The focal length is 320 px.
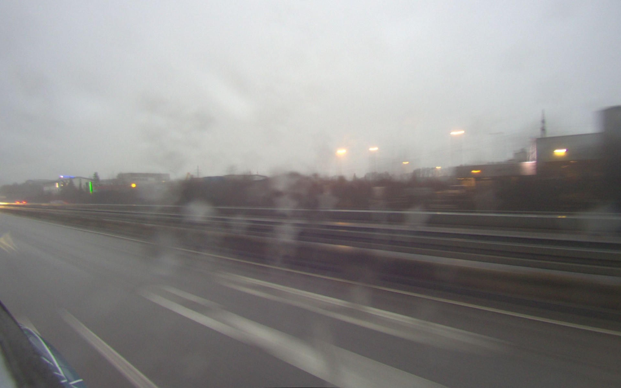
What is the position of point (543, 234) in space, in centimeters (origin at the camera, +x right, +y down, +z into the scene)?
(361, 61, 491)

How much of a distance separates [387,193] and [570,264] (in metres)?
17.4

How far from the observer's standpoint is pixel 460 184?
21771 millimetres

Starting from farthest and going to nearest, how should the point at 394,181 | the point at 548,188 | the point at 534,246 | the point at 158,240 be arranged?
the point at 394,181 > the point at 548,188 > the point at 158,240 > the point at 534,246

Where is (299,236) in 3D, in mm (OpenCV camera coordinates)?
(-146, 998, 7633)

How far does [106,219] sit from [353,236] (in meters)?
14.4

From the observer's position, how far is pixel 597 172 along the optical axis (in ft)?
50.6

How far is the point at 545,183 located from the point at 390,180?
9.00m

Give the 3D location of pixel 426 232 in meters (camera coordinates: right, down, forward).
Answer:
(2.42, 0.77, 6.45)

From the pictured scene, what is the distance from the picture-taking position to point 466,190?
19412mm

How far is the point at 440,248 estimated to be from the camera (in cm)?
555

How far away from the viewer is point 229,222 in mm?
10529

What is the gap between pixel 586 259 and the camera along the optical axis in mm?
4281

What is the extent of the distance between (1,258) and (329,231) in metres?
8.67

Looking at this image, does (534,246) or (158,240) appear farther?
(158,240)

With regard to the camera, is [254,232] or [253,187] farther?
[253,187]

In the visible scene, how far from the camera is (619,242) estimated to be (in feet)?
15.0

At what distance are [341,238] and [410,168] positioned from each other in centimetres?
1818

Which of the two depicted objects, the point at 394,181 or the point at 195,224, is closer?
the point at 195,224

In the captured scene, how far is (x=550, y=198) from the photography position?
16.0m

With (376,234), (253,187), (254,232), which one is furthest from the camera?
(253,187)

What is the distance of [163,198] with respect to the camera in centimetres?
4416

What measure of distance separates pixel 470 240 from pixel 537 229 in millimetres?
1055
